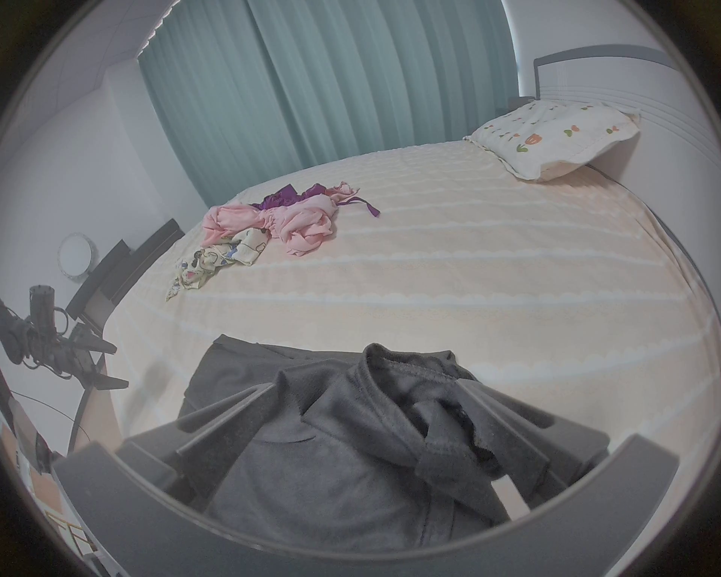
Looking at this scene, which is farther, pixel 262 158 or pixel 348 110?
pixel 262 158

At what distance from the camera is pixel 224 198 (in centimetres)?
188.5

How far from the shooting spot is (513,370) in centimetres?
13.0

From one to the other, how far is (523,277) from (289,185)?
2.025ft

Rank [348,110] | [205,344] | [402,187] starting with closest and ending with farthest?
[205,344]
[402,187]
[348,110]

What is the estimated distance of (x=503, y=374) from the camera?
0.434ft

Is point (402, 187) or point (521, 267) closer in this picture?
point (521, 267)

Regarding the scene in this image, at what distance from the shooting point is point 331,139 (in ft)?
4.070

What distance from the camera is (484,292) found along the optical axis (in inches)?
7.46

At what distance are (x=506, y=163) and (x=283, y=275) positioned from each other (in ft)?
2.064

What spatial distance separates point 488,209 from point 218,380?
17.70 inches

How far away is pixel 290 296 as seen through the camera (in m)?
0.270

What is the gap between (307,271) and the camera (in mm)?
301

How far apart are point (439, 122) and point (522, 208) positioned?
119.6 cm

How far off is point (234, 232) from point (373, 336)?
1.373ft

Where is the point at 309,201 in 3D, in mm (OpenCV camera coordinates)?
(-110, -188, 390)

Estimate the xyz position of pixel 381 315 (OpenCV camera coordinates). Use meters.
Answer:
(0.023, 0.028, 0.209)

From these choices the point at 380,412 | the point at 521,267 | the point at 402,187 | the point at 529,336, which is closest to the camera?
the point at 380,412

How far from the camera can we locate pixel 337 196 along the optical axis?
473 mm

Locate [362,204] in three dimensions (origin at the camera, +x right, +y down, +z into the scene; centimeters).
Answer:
(0.6, -19.3, 42.5)

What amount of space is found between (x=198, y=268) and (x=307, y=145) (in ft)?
4.690

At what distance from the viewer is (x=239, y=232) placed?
16.18 inches
